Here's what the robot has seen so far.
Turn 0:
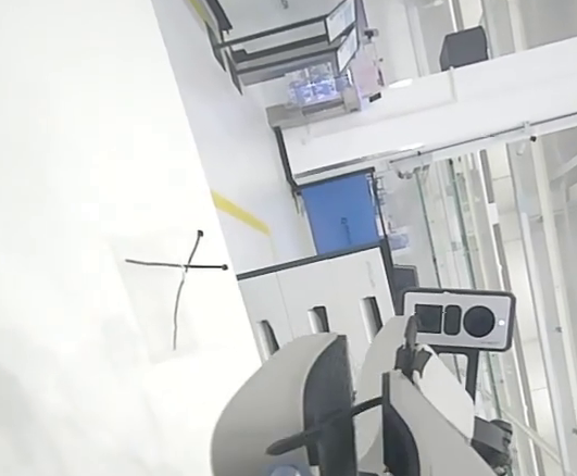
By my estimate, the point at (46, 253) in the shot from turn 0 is 0.30 m from the camera.
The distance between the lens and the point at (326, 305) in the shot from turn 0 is 1.16 m.
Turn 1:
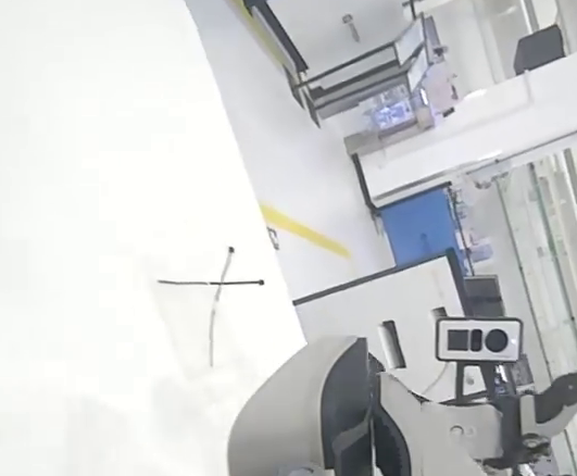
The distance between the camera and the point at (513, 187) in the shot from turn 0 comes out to 5.00 m.
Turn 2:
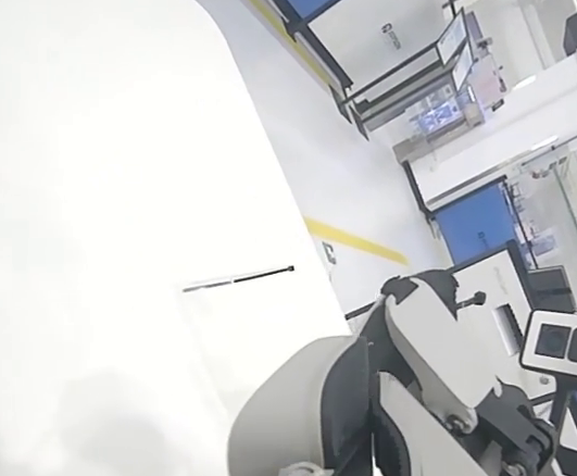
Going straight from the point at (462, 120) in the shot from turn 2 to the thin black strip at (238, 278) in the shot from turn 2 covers 3.83 m.
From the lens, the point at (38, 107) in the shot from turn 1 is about 0.35 m away.
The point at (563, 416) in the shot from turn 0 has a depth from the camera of 4.47 m.
